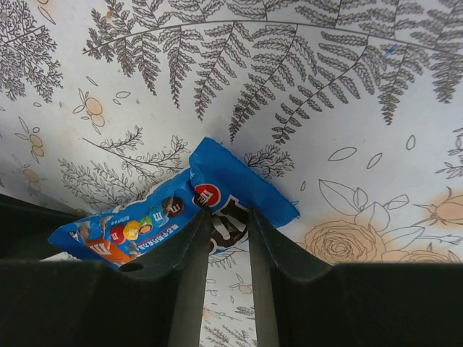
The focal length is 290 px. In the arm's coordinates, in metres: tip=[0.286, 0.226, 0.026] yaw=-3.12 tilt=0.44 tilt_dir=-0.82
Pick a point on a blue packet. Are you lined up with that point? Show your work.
Blue packet: pixel (218, 182)
Where the gripper would land: (229, 213)
Error right in the image ≈ -0.003 m
Error up in the image ≈ 0.022 m
Image right, in the arm's axes = (cos(yaw), sin(yaw)) = (cos(-3.12), sin(-3.12)) = (-1.000, -0.022)
Image up, in the arm's axes = (-sin(yaw), cos(yaw)) = (0.022, -1.000)
Move = error right × image right + error up × image up = -0.003 × (-1.000, -0.022) + 0.022 × (0.022, -1.000) = (0.003, -0.022) m
New position = tip + move = (0.286, 0.226) + (0.003, -0.022) = (0.289, 0.204) m
Length of the move = √(0.003² + (-0.022)²) = 0.022 m
Lined up (within 0.02 m)? 0.022 ≥ 0.02, so no
